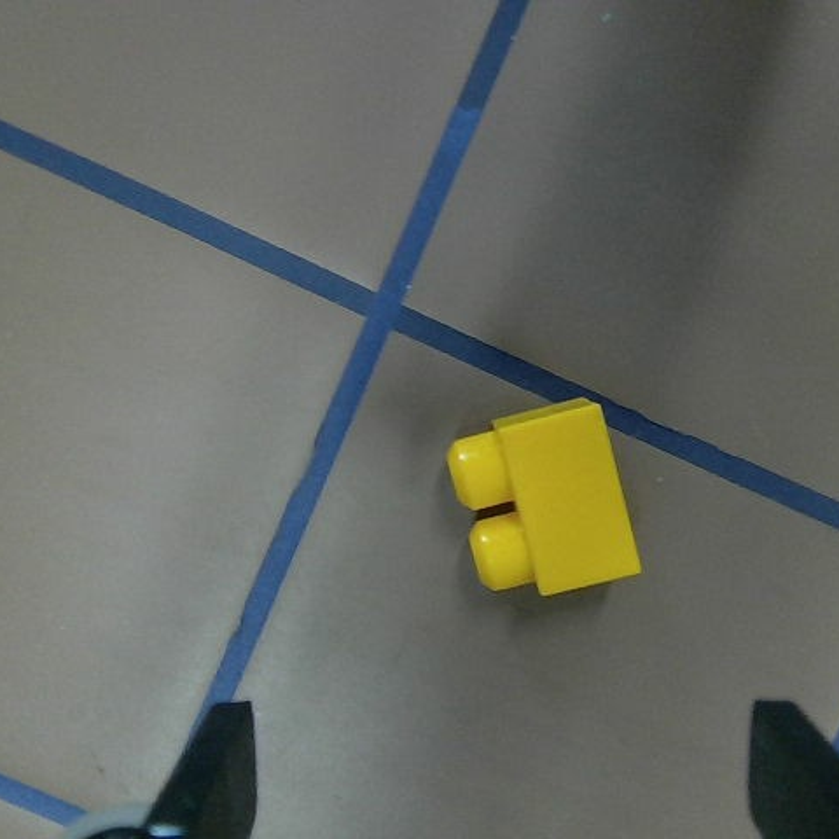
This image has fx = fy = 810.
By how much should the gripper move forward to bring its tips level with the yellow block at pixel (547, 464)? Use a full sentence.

In the gripper's forward direction, the gap from the tips to the yellow block at pixel (547, 464) measures 128mm.

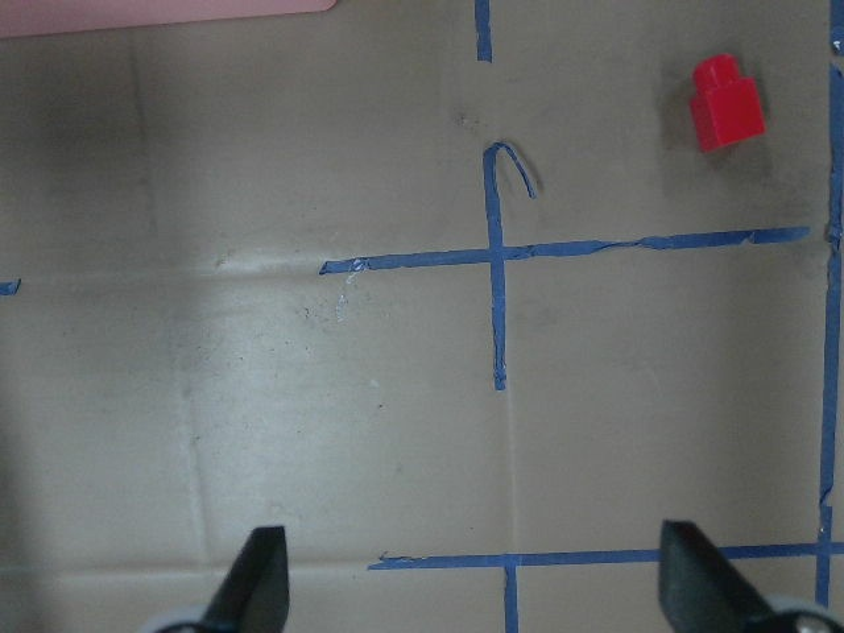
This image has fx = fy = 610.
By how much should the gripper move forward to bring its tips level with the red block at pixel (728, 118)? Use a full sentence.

In the gripper's forward direction, the gap from the tips to the red block at pixel (728, 118) measures 254mm.

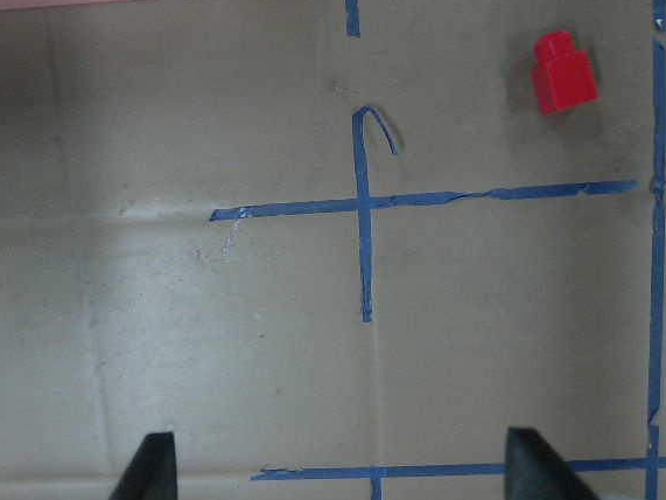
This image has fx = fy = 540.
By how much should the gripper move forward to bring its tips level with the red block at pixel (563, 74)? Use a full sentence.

In the gripper's forward direction, the gap from the tips to the red block at pixel (563, 74) measures 260mm.

